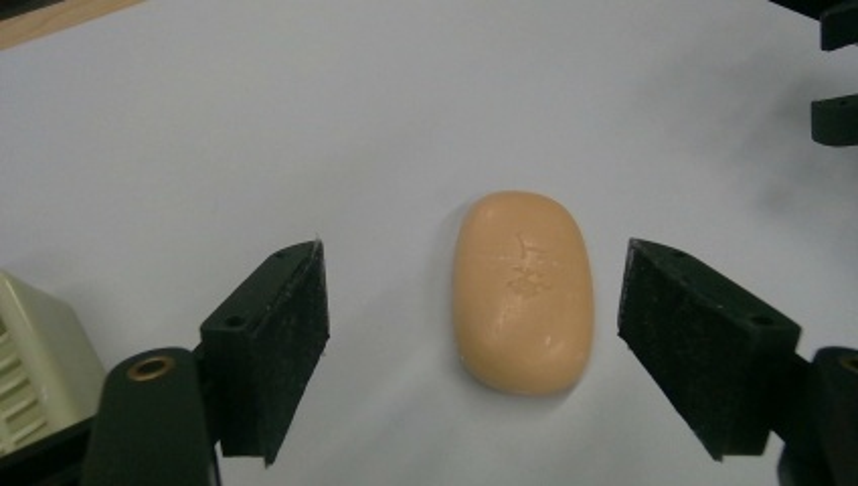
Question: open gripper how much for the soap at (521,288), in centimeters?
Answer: 5.6 centimeters.

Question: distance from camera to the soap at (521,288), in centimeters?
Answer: 16.9 centimeters.

